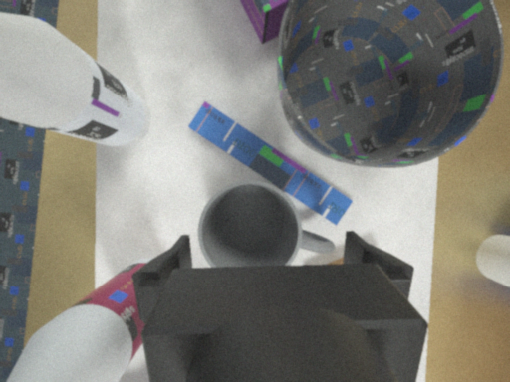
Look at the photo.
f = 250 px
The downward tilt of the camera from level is 87 deg.
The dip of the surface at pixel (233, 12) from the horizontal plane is 0 deg.
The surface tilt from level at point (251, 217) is 0 deg.
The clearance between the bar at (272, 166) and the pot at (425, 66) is 0.7 inches.
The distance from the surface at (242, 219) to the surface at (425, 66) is 8.8 inches.
